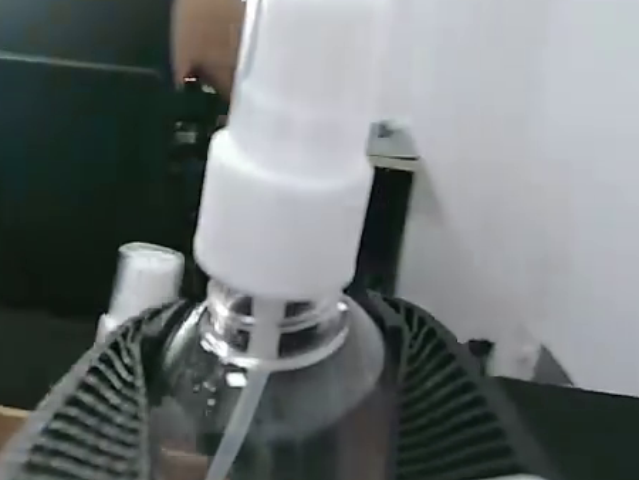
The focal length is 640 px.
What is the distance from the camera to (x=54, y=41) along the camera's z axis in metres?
0.744

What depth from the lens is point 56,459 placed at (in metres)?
0.089

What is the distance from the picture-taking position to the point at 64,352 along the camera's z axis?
1.346ft

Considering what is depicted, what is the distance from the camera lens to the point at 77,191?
2.358ft

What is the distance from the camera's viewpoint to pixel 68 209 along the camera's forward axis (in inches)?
28.47

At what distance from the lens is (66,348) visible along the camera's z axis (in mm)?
416

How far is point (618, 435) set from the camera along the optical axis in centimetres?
40.8

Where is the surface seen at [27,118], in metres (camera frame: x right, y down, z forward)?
(-0.306, -0.127, 0.669)

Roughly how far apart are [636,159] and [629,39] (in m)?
0.183

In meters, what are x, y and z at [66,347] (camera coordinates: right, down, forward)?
(-0.162, 0.068, 0.418)

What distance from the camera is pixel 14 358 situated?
0.398 m

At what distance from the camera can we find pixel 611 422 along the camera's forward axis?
0.419m

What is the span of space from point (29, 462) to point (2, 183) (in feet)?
2.224

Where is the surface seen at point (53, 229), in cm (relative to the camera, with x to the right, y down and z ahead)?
(-30.0, -1.2, 72.6)
